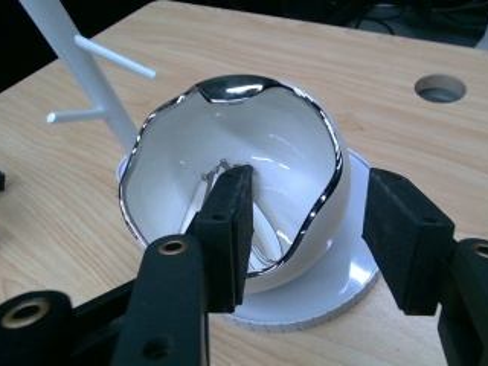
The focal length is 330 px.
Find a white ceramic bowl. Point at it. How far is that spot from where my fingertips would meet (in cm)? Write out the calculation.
Where the fingertips would meet: pixel (309, 202), depth ≈ 11.2 cm
White ceramic bowl: pixel (244, 119), depth ≈ 23.7 cm
Ahead = object depth − fingertip depth = 23.7 − 11.2 = 12.5 cm
Right of the fingertips ≈ -3.6 cm
Down from the fingertips ≈ -5.1 cm
Straight-line distance = √(ahead² + right² + down²) = √(12.5² + (-3.6)² + (-5.1)²) = 14.0 cm
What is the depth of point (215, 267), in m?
0.08
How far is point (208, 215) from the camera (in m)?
0.08
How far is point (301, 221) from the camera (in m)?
0.23
